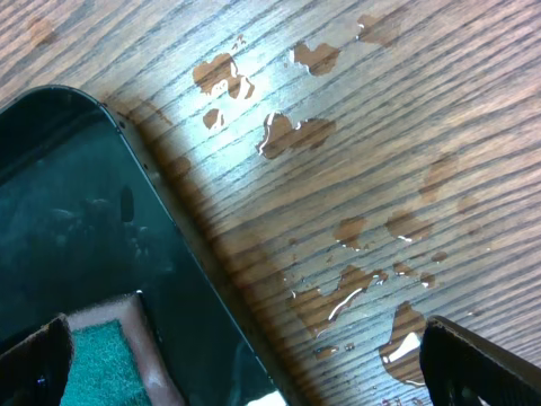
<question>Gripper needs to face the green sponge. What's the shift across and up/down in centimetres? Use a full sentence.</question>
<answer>The end effector points straight at the green sponge after shifting 6.1 cm to the left and 6.4 cm down.</answer>
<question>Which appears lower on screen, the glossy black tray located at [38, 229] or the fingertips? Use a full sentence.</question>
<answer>The fingertips are lower in the shot.</answer>
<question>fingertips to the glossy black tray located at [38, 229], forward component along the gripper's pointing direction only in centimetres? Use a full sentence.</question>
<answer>Counting only the direction the gripper points, the glossy black tray is ahead of the jaw tips by 8.4 cm.</answer>
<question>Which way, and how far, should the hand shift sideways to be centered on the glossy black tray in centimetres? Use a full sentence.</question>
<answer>Measured sideways from the fingers, the position of the glossy black tray is 10.2 cm to the left.</answer>
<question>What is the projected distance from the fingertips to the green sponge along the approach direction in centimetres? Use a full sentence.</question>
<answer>Along the tool axis, the green sponge sits beyond the tool tip by 3.9 cm.</answer>
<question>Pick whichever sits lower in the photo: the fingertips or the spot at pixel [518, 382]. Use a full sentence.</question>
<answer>The spot at pixel [518, 382] is lower in the photo.</answer>
